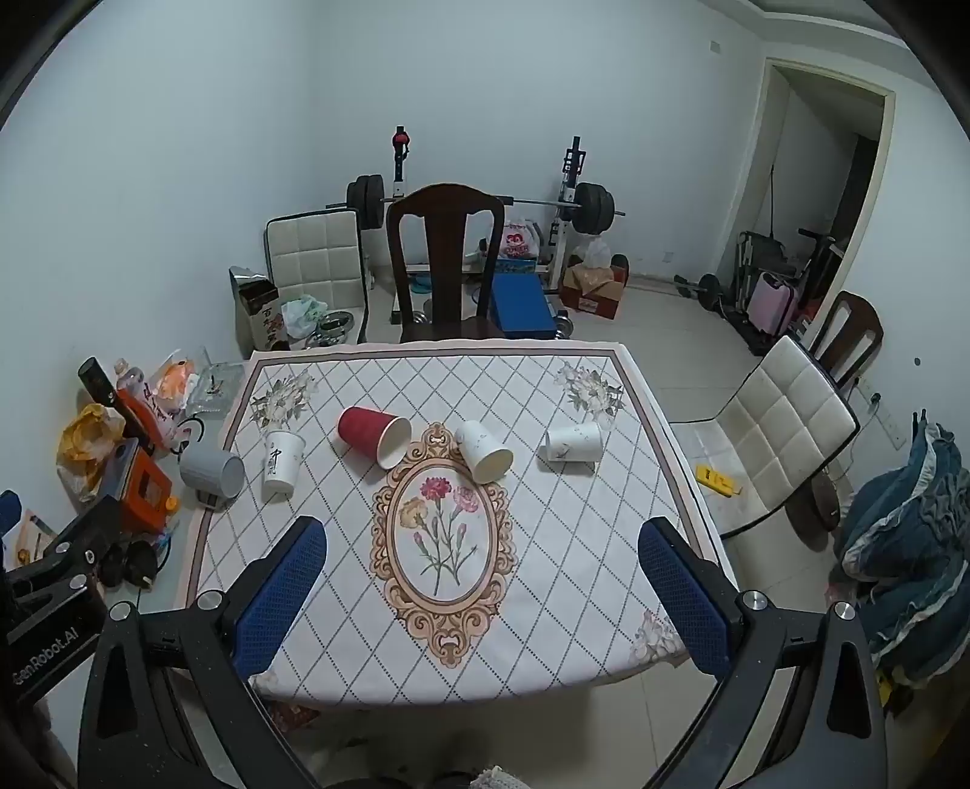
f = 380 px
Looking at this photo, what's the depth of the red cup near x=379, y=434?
Approximately 56.7 centimetres
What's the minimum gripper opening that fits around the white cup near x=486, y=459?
Approximately 6.1 centimetres
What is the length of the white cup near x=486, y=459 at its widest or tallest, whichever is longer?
Approximately 10.5 centimetres
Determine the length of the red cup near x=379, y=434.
Approximately 12.7 centimetres
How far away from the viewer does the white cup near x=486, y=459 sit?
Approximately 57.4 centimetres
